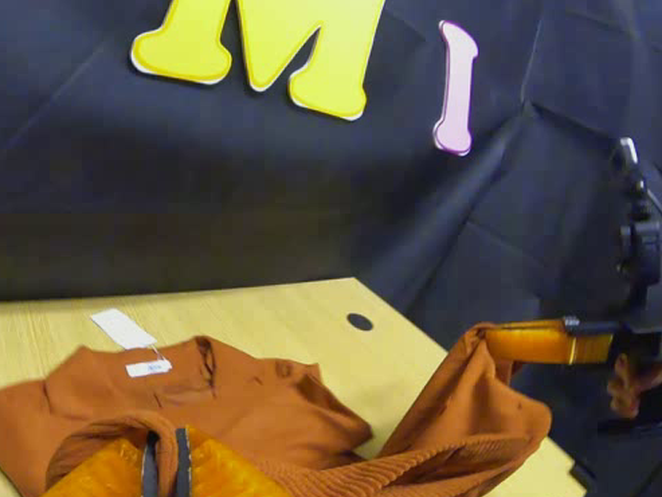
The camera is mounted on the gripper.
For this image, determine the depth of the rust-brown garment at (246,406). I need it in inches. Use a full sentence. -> The distance between the lens and the rust-brown garment at (246,406) is 17.8in.
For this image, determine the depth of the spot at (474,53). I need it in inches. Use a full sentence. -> The distance between the lens and the spot at (474,53) is 28.5in.
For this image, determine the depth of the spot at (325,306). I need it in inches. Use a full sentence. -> The distance between the lens and the spot at (325,306) is 31.0in.
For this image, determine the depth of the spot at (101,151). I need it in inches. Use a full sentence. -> The distance between the lens and the spot at (101,151) is 13.9in.
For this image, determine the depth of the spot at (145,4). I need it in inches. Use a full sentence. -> The distance between the lens and the spot at (145,4) is 12.1in.
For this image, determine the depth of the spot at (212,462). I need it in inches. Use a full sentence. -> The distance between the lens and the spot at (212,462) is 4.2in.
